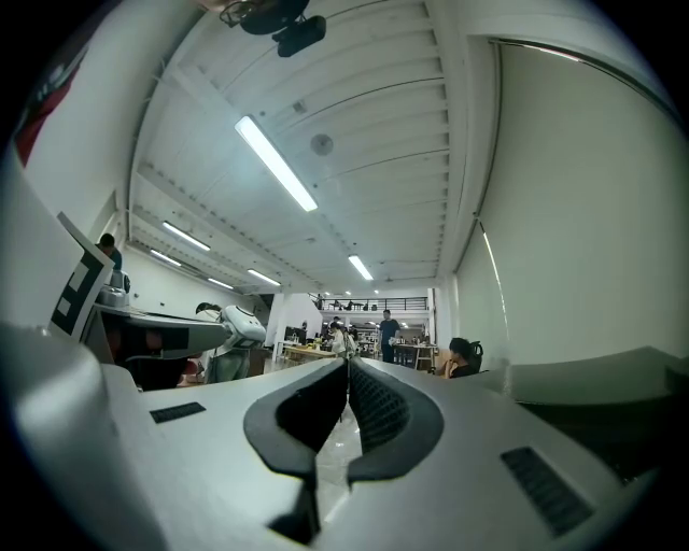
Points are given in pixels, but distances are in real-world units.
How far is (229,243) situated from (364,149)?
3.663 meters

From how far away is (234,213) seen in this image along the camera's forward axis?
2.495 m

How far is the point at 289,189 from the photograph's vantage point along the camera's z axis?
1.628m

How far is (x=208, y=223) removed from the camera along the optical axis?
8.149 feet

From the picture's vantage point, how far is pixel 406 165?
1620 mm

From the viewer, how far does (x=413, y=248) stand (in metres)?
3.164

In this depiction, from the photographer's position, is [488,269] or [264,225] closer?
[488,269]

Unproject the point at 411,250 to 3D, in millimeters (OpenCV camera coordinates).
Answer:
(1344, -522, 3254)

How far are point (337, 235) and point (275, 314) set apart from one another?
11.058 feet

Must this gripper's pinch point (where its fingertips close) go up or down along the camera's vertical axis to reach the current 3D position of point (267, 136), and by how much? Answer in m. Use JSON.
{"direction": "up", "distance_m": 1.288}

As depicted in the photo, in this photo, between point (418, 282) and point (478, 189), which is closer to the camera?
point (478, 189)

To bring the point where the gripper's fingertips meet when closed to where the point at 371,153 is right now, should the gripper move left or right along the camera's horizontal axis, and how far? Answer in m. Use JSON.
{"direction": "right", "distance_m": 0.275}

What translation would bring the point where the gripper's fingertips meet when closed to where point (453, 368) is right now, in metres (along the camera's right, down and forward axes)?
(1.112, 0.923, 1.271)

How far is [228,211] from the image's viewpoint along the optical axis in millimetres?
2444

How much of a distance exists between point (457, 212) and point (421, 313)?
301.4 centimetres

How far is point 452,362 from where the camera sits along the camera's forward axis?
4.694 ft

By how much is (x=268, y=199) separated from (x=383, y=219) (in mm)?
1842

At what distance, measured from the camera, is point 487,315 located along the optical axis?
1668mm

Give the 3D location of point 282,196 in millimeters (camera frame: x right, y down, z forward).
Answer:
(-959, -1162, 2164)

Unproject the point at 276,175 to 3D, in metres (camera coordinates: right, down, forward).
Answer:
(-0.743, -1.032, 1.455)

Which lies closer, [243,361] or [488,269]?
[243,361]

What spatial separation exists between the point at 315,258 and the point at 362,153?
2.712 meters

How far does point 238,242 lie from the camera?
3.091 m

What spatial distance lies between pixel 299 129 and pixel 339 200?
108.4 centimetres

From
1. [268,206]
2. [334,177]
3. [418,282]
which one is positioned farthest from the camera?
[418,282]

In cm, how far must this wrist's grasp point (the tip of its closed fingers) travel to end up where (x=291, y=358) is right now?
528.9

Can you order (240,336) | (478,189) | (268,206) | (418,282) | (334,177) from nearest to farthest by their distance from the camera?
(240,336), (478,189), (334,177), (268,206), (418,282)
